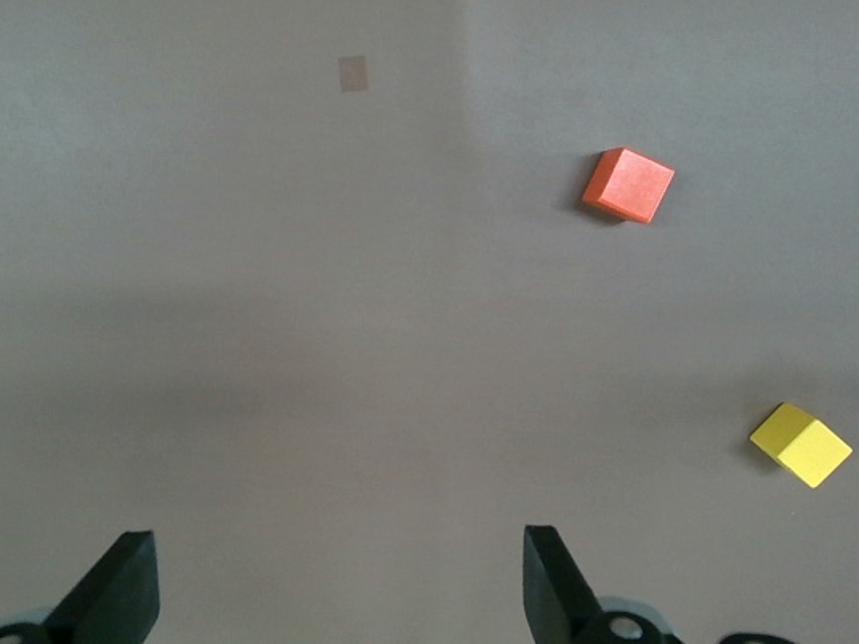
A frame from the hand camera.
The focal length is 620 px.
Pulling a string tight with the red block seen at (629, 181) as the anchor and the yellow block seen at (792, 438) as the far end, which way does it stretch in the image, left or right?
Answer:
Right
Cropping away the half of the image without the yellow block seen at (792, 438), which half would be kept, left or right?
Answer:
Right
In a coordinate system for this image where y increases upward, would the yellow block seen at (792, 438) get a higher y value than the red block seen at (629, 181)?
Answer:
No
